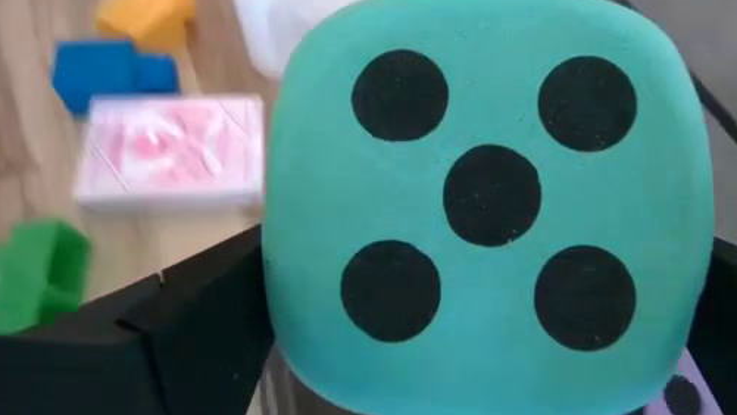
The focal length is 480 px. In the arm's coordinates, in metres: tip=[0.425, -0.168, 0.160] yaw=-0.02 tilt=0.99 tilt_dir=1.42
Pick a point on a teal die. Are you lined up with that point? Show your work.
Teal die: pixel (486, 200)
Spot straight below the gripper: (478, 236)
Offset right in the picture ≈ -0.008 m
Offset up in the picture ≈ -0.009 m (as if seen from straight overhead; perspective puts the point's pixel above the landing spot)
Picture right, in the arm's axes = (cos(yaw), sin(yaw)) = (cos(-0.02), sin(-0.02)) = (1.000, -0.020)
Picture up, in the arm's axes = (-sin(yaw), cos(yaw)) = (0.020, 1.000)
Move = offset right · picture right + offset up · picture up = -0.008 · (1.000, -0.020) + (-0.009) · (0.020, 1.000) = (-0.008, -0.009) m
New position = tip + move = (0.425, -0.168) + (-0.008, -0.009) = (0.417, -0.177) m
Length of the move = √((-0.008)² + (-0.009)²) = 0.012 m
Lined up (within 0.02 m)? 0.012 < 0.02, so yes
